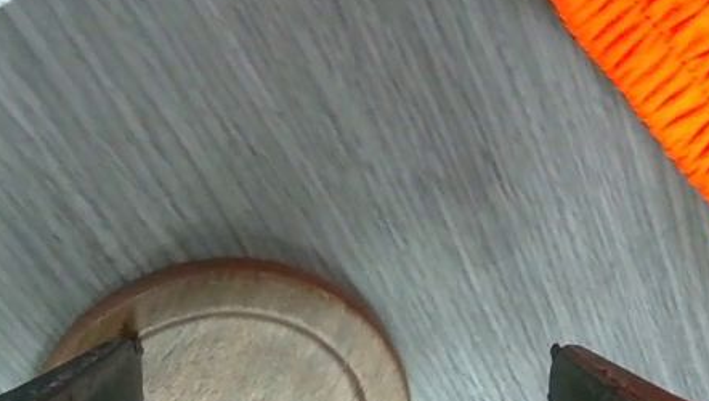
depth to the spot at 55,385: 11.2 cm
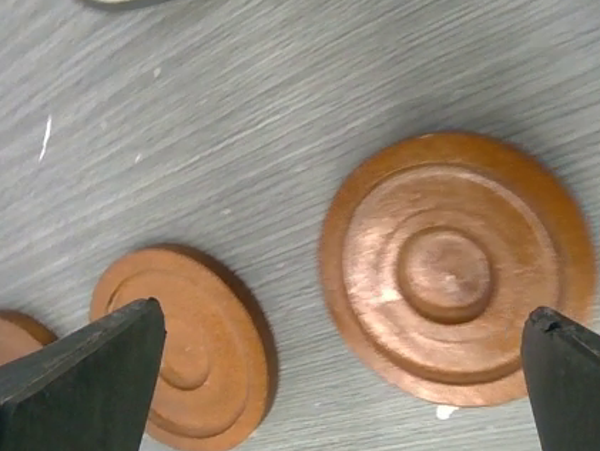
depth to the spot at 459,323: 23.8 cm
